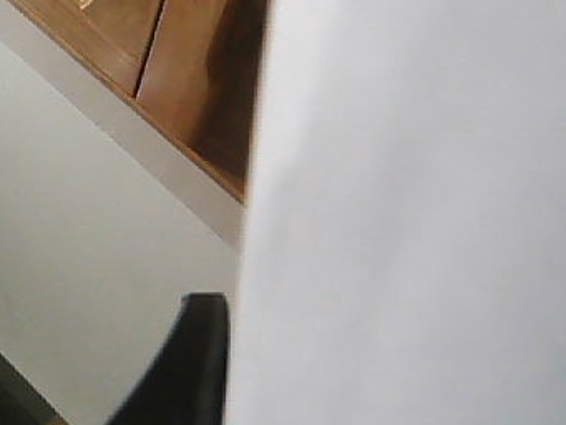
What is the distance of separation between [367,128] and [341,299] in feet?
0.049

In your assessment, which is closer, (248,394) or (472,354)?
(472,354)

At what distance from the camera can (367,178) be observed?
0.213 ft

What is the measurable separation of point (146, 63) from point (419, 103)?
86.3 cm

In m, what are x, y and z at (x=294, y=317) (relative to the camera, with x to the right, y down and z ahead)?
(0.001, 0.010, 0.076)

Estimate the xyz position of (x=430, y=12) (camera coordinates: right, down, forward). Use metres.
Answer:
(0.011, -0.015, 0.060)

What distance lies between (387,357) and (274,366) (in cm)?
1.6

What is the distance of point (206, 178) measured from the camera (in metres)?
1.004

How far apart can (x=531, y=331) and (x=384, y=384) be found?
0.014 meters

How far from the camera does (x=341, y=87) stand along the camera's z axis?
0.218 feet

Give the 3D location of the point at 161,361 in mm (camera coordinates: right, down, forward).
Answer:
(-15, 19, 104)

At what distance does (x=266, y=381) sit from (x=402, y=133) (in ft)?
0.102

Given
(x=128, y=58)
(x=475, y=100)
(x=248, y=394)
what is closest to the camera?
(x=475, y=100)

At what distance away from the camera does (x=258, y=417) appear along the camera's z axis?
0.273 feet

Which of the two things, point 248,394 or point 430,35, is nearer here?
point 430,35

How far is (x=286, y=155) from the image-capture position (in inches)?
2.78

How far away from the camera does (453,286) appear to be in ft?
0.202

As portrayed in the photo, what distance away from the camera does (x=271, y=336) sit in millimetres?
79

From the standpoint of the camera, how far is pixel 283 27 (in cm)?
7.2

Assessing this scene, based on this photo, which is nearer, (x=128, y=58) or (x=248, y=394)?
(x=248, y=394)

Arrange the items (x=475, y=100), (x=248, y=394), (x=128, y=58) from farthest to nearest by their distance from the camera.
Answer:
(x=128, y=58), (x=248, y=394), (x=475, y=100)

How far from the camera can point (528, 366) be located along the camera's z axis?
0.061 m
